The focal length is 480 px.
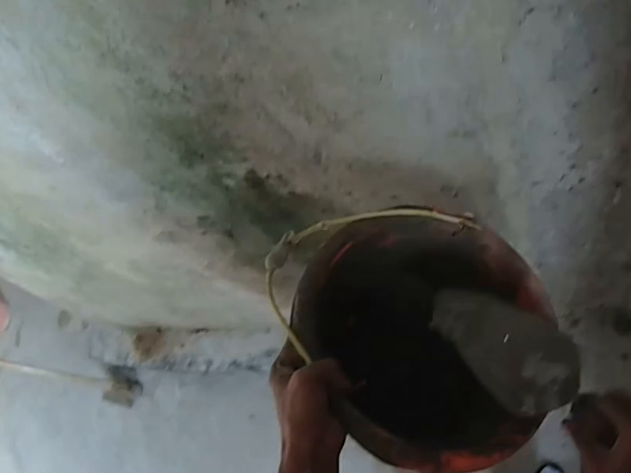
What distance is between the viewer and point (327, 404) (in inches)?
16.03

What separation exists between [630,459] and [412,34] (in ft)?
1.605

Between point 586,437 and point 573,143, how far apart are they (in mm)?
420

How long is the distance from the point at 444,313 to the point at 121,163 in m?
0.618

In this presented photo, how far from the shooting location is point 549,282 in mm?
1038

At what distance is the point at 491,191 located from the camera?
74.3cm

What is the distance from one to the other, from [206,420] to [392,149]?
1347 millimetres

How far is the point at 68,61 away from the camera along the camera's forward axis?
1.900 feet

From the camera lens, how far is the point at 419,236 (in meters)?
0.538

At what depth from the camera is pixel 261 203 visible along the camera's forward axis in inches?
34.05

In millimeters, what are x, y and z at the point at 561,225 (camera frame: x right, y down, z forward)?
(450, -24, 806)

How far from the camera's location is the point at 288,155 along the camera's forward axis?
0.729 metres

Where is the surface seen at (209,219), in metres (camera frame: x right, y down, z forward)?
(-0.213, -0.035, 0.950)

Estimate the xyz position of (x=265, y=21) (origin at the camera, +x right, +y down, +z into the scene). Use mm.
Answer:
(-63, -243, 509)

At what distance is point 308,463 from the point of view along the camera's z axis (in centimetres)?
38.2

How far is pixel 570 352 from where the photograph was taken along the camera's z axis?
0.391 m
